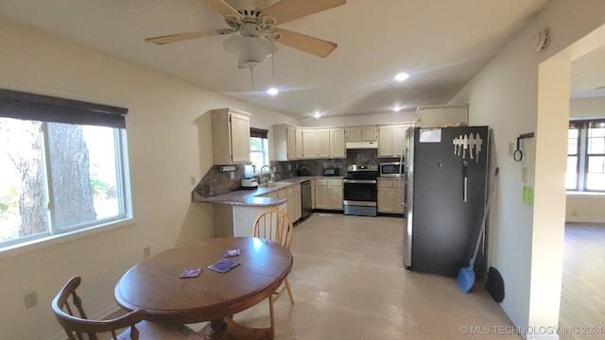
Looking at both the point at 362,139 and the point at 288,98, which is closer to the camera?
the point at 288,98

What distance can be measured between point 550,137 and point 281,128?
421 cm

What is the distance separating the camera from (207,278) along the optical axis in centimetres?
142

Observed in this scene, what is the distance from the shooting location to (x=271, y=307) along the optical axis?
6.14 feet

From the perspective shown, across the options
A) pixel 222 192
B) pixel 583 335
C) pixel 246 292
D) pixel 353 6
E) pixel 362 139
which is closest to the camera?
pixel 246 292

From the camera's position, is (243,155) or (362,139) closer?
(243,155)

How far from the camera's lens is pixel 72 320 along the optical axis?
926 mm

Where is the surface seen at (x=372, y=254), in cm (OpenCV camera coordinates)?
(101, 121, 338)

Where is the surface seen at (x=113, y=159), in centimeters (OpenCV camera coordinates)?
(-190, -11, 239)

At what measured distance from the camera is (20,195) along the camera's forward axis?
177cm

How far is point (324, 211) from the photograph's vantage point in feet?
19.4

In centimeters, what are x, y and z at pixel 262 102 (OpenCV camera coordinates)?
(-74, -125, 438)

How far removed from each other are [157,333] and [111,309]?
4.62 feet

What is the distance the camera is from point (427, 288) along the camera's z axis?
2529 millimetres

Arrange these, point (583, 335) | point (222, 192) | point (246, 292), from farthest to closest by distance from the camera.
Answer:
point (222, 192) → point (583, 335) → point (246, 292)

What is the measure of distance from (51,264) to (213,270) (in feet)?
4.78

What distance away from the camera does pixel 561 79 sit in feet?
5.42

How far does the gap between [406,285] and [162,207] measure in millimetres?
2911

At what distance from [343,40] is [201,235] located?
2.99m

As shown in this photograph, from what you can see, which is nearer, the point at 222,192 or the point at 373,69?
the point at 373,69

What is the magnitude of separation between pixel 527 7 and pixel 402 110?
398cm

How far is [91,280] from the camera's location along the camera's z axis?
6.88 feet

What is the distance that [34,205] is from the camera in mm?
1833
